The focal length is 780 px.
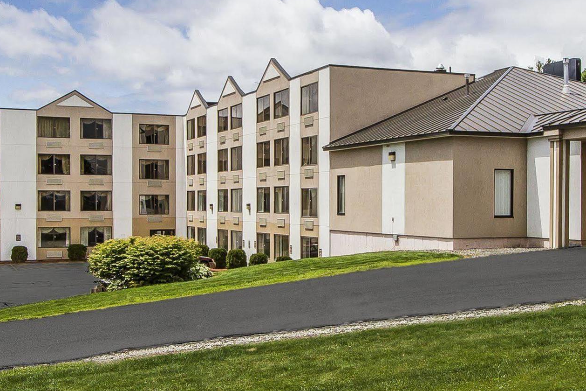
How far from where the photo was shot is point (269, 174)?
4483 cm

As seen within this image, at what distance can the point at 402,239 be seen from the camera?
98.5 ft

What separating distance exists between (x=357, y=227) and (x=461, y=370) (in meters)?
23.7

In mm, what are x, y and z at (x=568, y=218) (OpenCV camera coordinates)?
(8858, 726, 24858)

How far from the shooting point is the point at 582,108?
26.3 meters

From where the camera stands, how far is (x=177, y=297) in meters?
20.1

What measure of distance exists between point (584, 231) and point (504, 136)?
4.17 m

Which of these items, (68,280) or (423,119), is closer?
(423,119)

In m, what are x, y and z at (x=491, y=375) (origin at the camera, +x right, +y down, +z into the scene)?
(2.51, 2.27, 9.88)

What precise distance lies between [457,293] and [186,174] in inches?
1845

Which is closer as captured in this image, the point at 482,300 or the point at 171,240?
the point at 482,300

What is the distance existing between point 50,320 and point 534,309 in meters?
10.7

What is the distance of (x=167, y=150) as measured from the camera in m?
62.8

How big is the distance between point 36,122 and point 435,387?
5452 centimetres

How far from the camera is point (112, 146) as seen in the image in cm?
6116

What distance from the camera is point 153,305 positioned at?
18.9 metres

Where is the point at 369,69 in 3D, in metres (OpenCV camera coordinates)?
(3.69, -6.09, 37.40)

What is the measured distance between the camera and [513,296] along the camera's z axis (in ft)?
52.8

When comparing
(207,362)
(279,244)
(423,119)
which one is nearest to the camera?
(207,362)

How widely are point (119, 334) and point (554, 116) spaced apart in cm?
1761

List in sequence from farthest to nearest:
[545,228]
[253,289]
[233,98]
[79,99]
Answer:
[79,99] > [233,98] > [545,228] > [253,289]

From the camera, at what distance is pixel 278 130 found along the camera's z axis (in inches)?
1711

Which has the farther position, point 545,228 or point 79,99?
point 79,99
